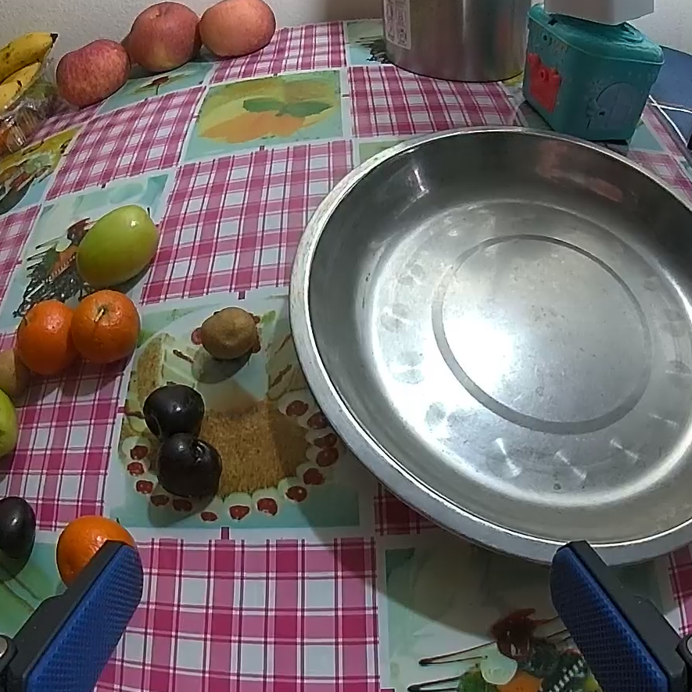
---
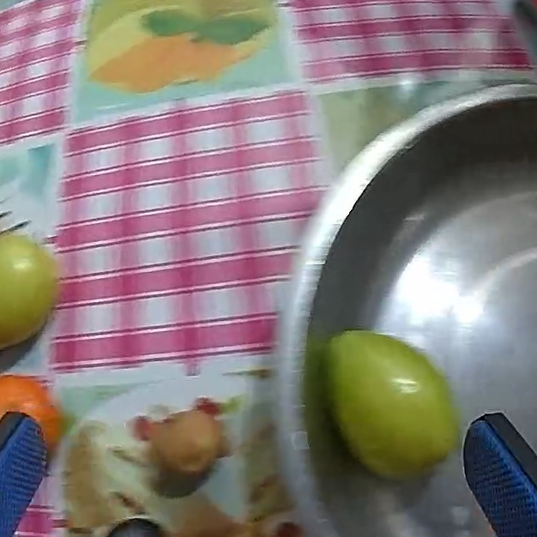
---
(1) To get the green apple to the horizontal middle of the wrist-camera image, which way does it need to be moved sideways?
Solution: right
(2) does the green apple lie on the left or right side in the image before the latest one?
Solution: left
